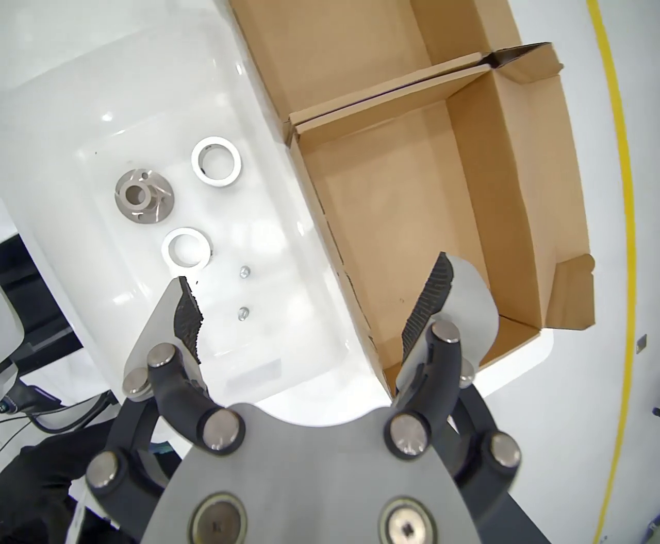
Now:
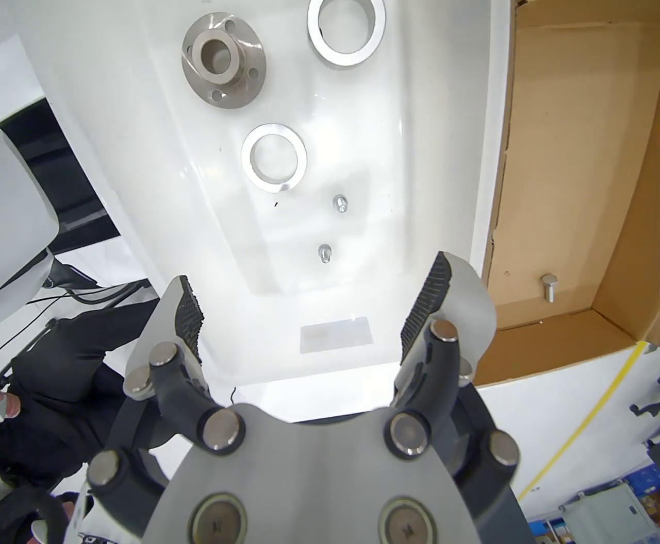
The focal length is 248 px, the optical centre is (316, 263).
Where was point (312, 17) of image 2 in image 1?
[194, 163]
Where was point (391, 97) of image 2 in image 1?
[261, 197]
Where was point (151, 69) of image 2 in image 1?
[96, 207]
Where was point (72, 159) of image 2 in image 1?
[41, 282]
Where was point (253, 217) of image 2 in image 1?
hidden
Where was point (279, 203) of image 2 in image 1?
[199, 281]
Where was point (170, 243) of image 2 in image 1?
[114, 330]
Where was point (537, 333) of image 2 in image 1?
hidden
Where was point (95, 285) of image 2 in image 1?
[59, 405]
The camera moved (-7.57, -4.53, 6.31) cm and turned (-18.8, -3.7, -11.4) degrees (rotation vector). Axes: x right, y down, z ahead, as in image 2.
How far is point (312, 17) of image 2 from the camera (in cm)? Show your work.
In image 1: (194, 163)
Lens distortion: too large to triangulate
Depth ≈ 14.3 cm
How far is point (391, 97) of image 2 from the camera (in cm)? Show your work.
In image 1: (261, 197)
Lens distortion: too large to triangulate
Depth ≈ 17.7 cm
